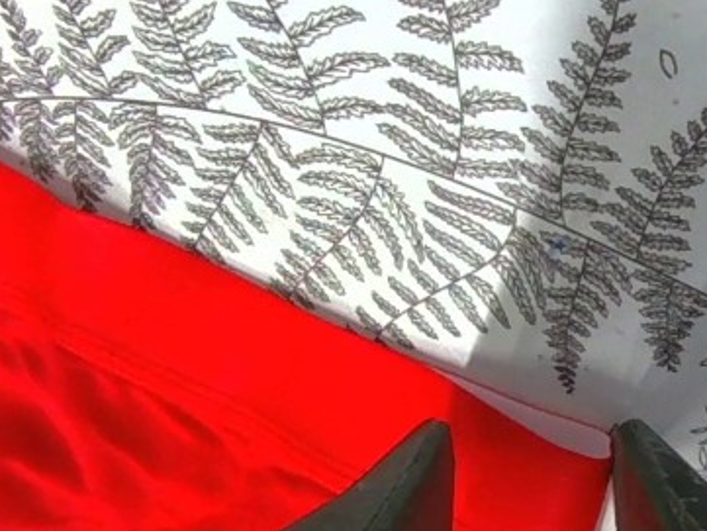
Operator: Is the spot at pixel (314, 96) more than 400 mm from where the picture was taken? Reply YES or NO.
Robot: NO
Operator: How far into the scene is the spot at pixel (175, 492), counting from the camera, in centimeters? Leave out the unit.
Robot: 19.8
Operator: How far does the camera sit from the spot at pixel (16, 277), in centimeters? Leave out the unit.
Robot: 19.6
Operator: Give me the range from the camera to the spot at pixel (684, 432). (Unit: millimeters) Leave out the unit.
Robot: 137
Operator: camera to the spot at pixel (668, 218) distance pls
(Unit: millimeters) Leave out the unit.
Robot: 126
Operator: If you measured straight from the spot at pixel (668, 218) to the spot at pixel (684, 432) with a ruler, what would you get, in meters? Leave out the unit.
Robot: 0.039
